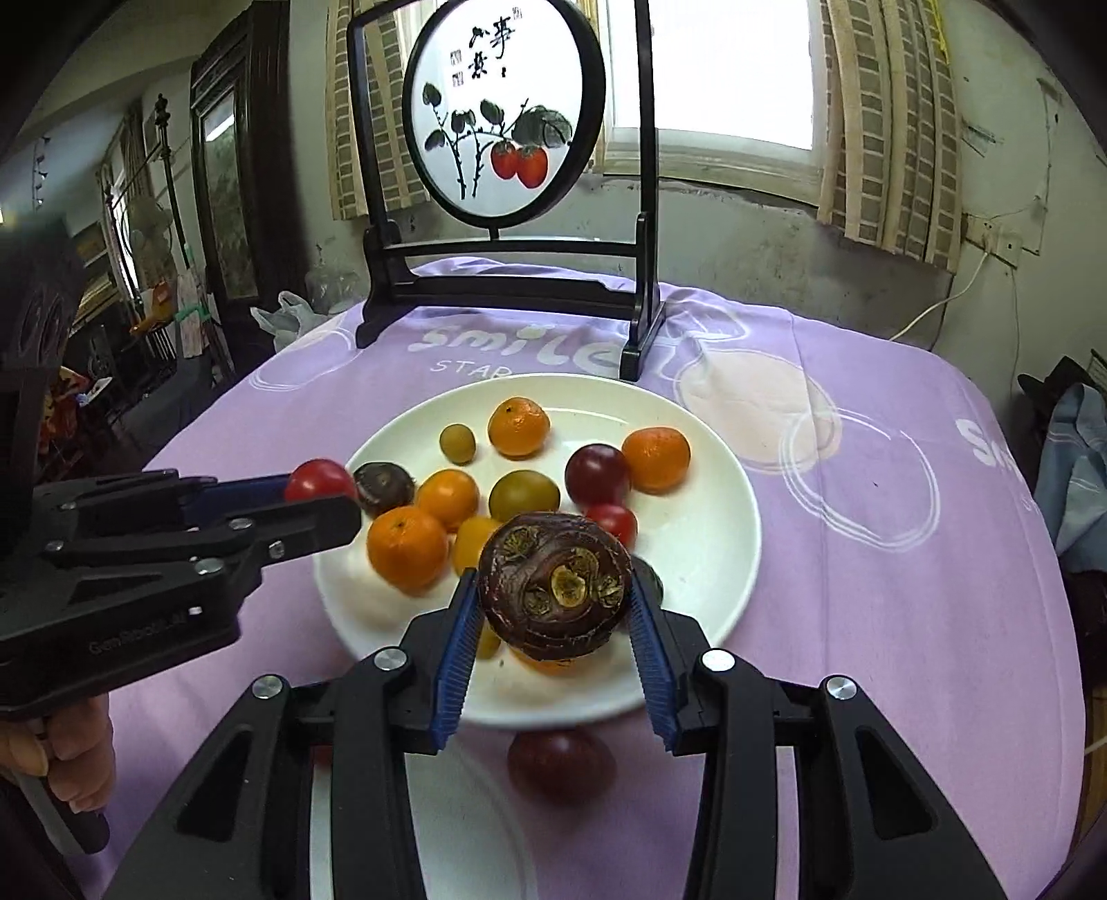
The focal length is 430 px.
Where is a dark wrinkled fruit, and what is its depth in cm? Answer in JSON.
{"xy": [555, 576], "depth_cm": 10.8}
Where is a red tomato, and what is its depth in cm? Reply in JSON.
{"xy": [317, 476], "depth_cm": 13.5}
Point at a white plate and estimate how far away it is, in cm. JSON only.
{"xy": [701, 536], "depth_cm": 23.7}
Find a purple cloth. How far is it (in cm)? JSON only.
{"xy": [908, 563], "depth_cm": 20.3}
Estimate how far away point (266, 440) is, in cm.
34.4
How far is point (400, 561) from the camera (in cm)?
20.5
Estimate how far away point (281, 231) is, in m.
1.115
